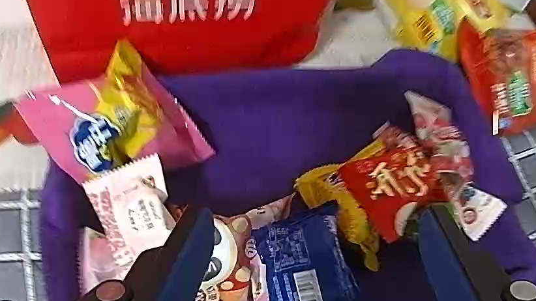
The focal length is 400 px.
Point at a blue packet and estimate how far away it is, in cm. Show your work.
Position in the image: (307, 270)
Opposite edges: (266, 272), (342, 254)
Span in the image = √((342 - 266)² + (272 - 254)²) = 78 px
Physical span ≈ 4.3 cm
Distance = focal length · physical span / span in the image = 400 · 4.3 / 78 = 22.1 cm
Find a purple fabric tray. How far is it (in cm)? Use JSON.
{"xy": [274, 125], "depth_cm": 31.7}
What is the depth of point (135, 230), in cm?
20.4
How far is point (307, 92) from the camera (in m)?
0.323
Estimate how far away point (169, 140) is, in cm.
25.5
